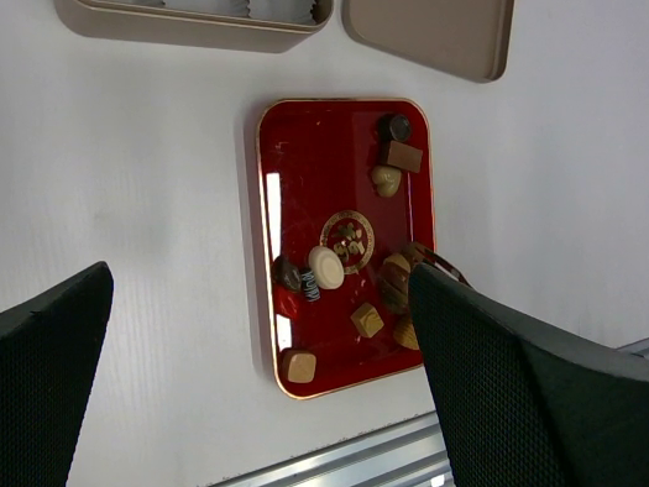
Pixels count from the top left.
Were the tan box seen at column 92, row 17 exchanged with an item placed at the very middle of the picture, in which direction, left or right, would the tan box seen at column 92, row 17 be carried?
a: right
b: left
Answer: a
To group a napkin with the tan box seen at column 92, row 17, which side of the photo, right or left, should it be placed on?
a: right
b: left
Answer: b
